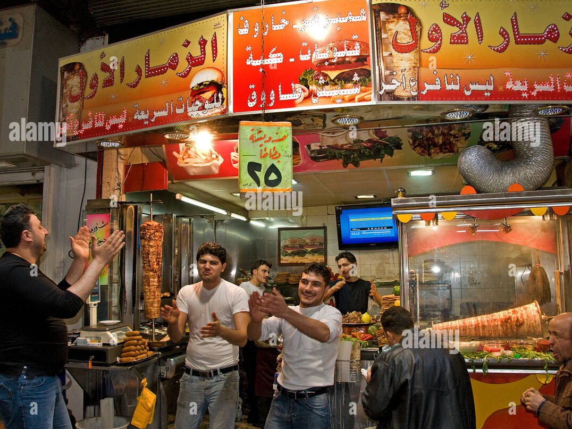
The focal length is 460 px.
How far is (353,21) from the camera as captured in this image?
5.07 meters

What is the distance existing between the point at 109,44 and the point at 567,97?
17.9 ft

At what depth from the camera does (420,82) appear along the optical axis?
5.00 m

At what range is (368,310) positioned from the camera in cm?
988

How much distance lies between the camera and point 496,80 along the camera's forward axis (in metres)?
5.02

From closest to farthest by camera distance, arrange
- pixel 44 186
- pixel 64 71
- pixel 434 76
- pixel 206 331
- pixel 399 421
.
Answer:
1. pixel 399 421
2. pixel 206 331
3. pixel 434 76
4. pixel 64 71
5. pixel 44 186

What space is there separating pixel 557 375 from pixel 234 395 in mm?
2834

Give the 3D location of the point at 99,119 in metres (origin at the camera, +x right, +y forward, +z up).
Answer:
(-2.40, 5.93, 1.22)

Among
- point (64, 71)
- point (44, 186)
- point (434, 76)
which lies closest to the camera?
point (434, 76)

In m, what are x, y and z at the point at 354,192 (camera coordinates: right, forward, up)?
(1.46, 9.96, 0.46)

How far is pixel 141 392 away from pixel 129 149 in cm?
380

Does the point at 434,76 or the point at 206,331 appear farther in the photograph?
the point at 434,76

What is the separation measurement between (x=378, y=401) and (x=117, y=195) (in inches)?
213

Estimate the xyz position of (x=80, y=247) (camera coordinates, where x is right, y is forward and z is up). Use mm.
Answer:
(-1732, 3854, -278)

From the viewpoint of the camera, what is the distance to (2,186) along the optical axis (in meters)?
7.97

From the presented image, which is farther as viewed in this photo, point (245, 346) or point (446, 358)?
point (245, 346)

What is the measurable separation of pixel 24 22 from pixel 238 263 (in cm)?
645

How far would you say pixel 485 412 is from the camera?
500 centimetres

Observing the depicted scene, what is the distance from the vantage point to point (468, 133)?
6.11m

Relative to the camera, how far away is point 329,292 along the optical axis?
7077 mm

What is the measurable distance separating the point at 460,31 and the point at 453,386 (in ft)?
12.2

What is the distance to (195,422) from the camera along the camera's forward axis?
4399 millimetres

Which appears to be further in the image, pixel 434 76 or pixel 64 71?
pixel 64 71
